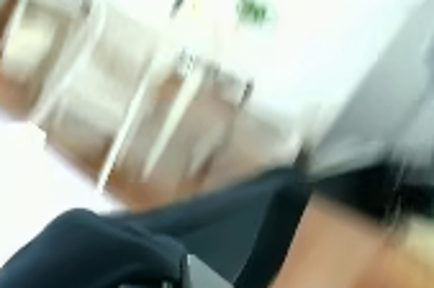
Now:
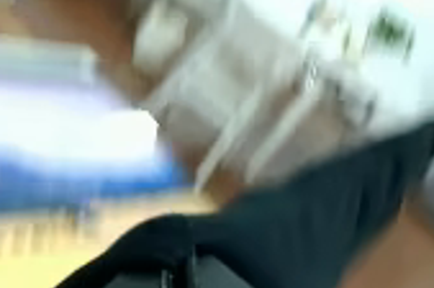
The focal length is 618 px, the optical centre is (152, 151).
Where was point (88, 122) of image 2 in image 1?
out of view
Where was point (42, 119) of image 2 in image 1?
out of view
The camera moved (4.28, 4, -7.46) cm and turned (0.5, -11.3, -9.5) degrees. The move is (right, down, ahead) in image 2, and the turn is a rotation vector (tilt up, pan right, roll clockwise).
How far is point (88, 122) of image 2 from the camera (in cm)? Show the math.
In image 1: out of view, so can't triangulate
Depth: about 135.8 cm
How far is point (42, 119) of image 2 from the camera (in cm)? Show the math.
In image 1: out of view, so can't triangulate
Depth: about 127.0 cm
